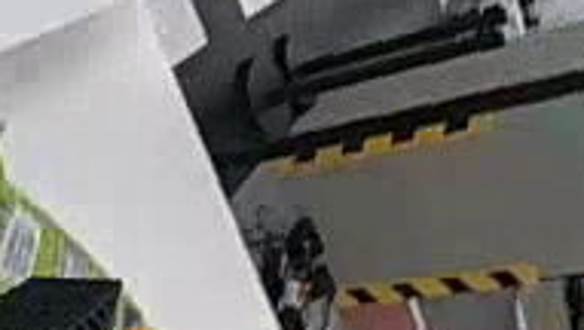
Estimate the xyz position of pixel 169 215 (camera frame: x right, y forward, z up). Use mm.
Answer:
(-104, 594, -42)

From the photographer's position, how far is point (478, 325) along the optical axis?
4975 millimetres

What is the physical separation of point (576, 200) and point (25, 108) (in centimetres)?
201.4

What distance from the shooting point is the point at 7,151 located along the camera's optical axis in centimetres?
47.3

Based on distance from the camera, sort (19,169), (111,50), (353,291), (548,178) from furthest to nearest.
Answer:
(353,291)
(548,178)
(111,50)
(19,169)

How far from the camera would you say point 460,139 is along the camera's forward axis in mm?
2199

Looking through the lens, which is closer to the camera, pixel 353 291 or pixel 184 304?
pixel 184 304

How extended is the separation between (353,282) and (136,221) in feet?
6.86

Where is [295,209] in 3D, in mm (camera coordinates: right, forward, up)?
(18, 2515, -161)

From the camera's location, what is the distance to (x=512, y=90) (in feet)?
4.36

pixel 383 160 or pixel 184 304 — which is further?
pixel 383 160

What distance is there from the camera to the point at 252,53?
2.45m

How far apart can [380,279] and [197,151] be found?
78.07 inches

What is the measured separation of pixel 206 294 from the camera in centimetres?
62.3

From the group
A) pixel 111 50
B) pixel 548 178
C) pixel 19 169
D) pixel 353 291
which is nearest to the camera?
pixel 19 169

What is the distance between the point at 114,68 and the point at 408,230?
194.8cm

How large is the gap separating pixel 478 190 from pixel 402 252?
384 mm

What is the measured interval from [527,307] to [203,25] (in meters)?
6.16

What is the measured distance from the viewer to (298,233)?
8.100 ft

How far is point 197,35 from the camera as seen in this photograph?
6.898ft

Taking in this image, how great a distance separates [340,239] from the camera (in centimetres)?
251.5

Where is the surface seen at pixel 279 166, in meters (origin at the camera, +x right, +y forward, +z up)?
(-0.038, 2.457, -0.002)

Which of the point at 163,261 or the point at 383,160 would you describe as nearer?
the point at 163,261
